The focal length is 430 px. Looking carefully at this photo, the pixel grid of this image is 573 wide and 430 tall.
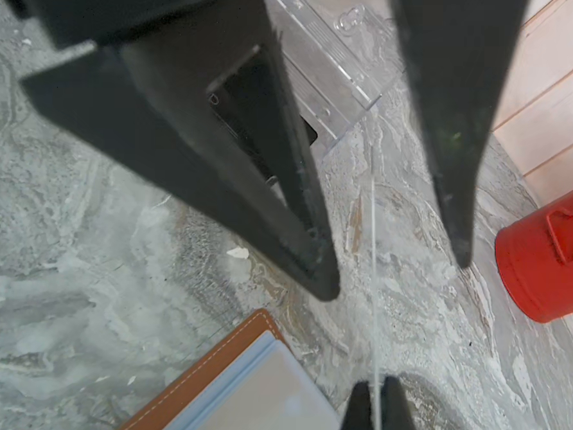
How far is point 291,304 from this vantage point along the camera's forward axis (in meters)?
0.27

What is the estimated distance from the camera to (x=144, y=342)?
231 mm

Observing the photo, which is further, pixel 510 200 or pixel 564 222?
pixel 510 200

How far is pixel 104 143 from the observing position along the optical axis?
3.02 inches

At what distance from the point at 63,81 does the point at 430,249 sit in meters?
0.32

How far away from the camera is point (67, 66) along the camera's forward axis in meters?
0.07

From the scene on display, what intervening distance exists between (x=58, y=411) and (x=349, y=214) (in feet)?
0.64

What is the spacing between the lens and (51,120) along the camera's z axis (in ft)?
0.24

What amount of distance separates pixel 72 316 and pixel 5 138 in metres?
0.09

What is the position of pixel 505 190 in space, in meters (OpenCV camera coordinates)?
(0.246, -0.025, 0.449)

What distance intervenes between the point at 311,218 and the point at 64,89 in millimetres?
65

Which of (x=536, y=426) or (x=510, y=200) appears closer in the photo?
(x=536, y=426)

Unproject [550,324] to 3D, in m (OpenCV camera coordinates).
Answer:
(0.254, 0.100, 0.389)

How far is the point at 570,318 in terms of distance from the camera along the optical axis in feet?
1.34

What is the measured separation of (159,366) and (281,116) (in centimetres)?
15.5

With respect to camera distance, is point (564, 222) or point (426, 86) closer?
point (426, 86)

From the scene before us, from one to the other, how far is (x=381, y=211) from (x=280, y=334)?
0.13m

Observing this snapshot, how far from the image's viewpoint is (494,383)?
1.063ft

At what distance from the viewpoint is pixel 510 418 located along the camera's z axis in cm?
31.8

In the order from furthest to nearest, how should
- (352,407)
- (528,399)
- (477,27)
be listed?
(528,399) → (352,407) → (477,27)

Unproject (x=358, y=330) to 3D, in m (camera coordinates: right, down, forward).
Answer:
(0.049, 0.069, 0.288)

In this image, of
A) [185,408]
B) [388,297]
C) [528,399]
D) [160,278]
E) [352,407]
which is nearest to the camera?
[352,407]

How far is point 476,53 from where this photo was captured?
58 millimetres
